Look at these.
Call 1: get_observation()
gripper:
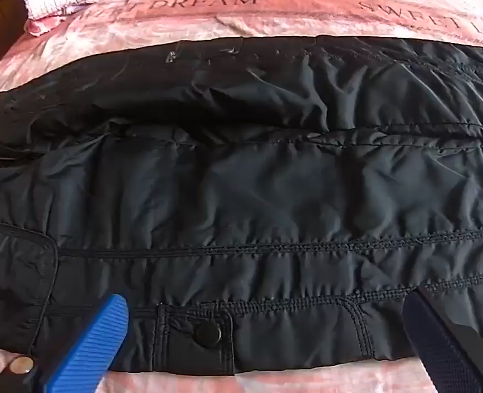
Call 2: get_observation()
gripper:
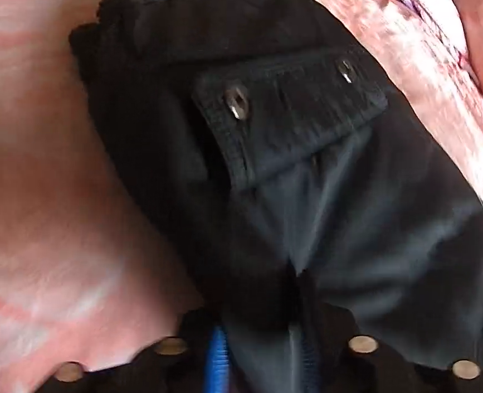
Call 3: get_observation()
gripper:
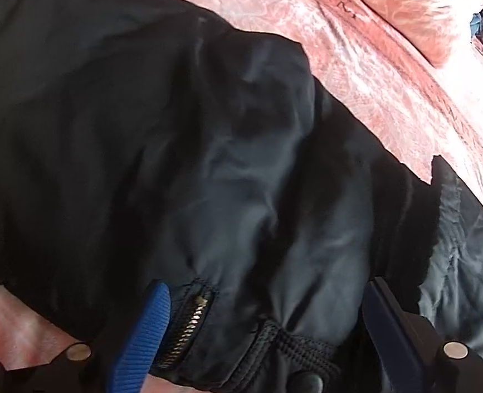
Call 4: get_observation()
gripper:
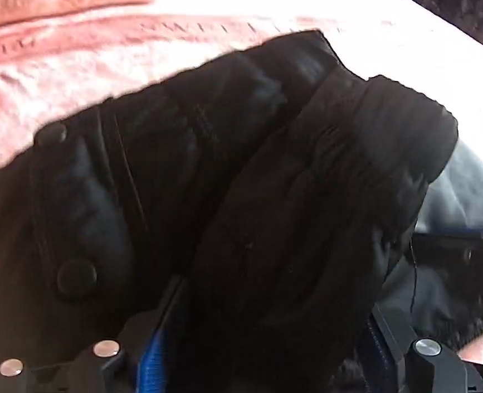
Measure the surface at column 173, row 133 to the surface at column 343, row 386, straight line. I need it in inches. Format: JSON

{"result_in": 6.0}

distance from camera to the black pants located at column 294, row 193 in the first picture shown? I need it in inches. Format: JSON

{"result_in": 11.0}

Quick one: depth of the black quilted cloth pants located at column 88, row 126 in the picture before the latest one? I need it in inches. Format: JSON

{"result_in": 6.0}

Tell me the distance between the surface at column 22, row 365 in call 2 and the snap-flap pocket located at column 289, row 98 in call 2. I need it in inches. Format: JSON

{"result_in": 5.7}

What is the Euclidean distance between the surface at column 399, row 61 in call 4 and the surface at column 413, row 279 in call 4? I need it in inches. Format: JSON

{"result_in": 17.2}

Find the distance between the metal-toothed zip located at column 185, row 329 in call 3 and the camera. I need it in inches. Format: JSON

{"result_in": 5.6}

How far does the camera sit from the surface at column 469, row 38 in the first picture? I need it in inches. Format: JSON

{"result_in": 16.6}

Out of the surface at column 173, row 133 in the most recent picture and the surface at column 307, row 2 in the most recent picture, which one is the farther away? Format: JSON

{"result": "surface at column 307, row 2 in the most recent picture"}

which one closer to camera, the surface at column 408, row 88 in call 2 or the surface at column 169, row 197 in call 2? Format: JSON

{"result": "surface at column 169, row 197 in call 2"}

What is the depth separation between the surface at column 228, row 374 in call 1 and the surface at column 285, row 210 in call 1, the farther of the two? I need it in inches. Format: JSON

{"result_in": 2.5}

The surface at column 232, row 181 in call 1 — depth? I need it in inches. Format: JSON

{"result_in": 11.5}

